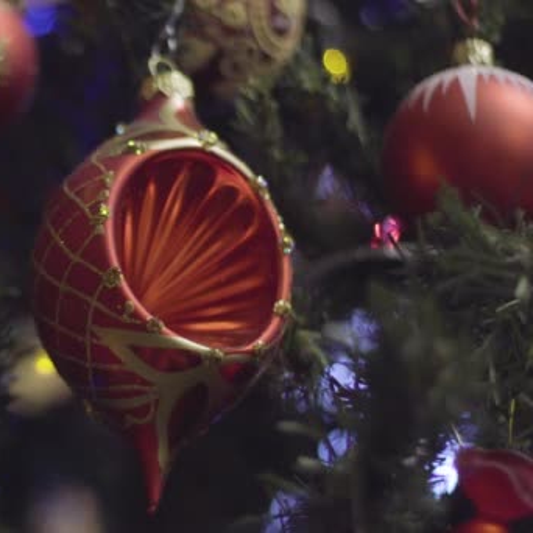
Width across the red ornament at (161, 279), please.
Answer:
It measures about 7.3 centimeters.
What's your best estimate of how long the red ornament at (161, 279) is?
Answer:
Roughly 12.5 centimeters.
